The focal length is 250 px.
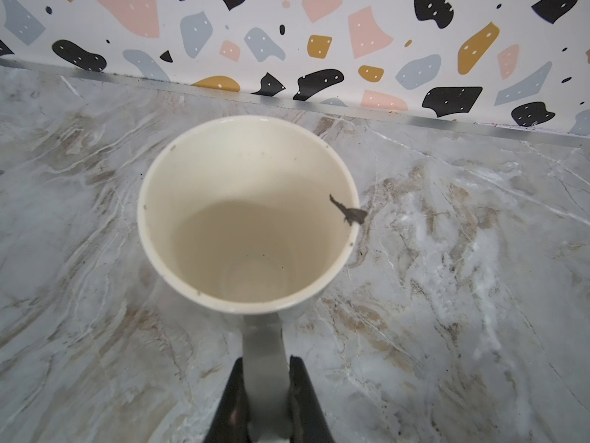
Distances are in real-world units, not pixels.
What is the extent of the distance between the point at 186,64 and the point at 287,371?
0.946ft

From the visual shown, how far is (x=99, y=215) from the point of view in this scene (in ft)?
0.597

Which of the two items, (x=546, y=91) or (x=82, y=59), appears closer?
(x=82, y=59)

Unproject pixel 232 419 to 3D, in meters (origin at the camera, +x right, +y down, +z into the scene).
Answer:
(-0.015, 0.045, 0.057)

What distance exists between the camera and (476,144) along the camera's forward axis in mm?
280

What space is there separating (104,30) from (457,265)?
0.372m

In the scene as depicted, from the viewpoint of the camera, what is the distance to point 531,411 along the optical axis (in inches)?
7.09

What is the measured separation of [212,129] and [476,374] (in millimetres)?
227

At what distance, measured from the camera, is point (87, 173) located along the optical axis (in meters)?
0.194

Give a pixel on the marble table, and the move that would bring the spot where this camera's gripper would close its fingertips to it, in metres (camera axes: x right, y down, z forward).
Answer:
(38, 230), offset (-0.183, -0.049, 0.078)

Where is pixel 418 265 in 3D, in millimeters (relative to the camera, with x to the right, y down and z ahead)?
(99, 34, 211)

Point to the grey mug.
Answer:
(249, 214)

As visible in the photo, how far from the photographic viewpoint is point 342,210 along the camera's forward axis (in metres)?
0.098

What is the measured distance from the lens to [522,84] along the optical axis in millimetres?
287

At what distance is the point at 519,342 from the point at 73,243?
0.339 meters

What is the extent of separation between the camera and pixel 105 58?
24.9 centimetres

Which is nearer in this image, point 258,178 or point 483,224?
point 258,178

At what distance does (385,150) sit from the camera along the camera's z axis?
0.842 ft
